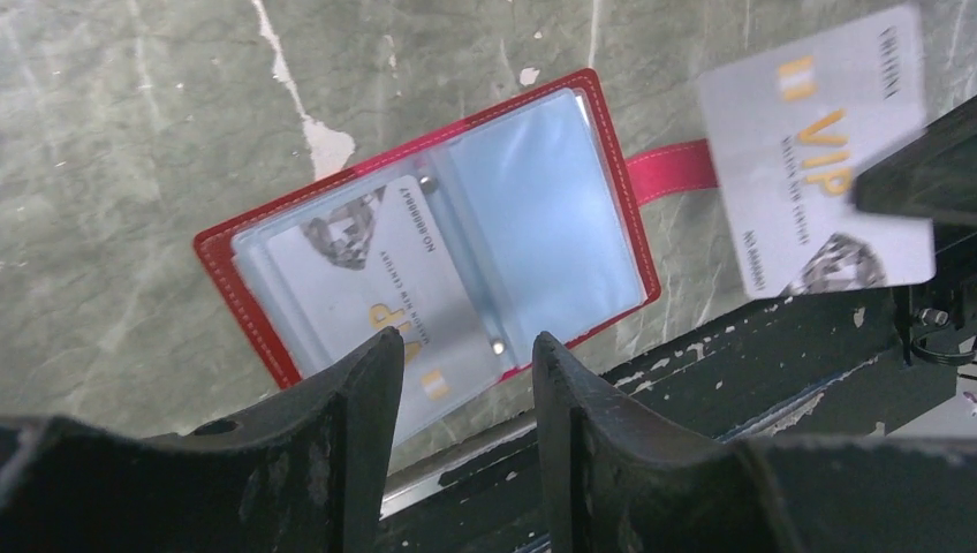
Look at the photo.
- is the gripper right of the pale credit card at (816,106)
A) No
B) Yes
- A
- How far ahead of your fingertips is the pale credit card at (816,106), counting only the way the gripper faces?
A) 86 millimeters
B) 146 millimeters
C) 50 millimeters
D) 29 millimeters
- C
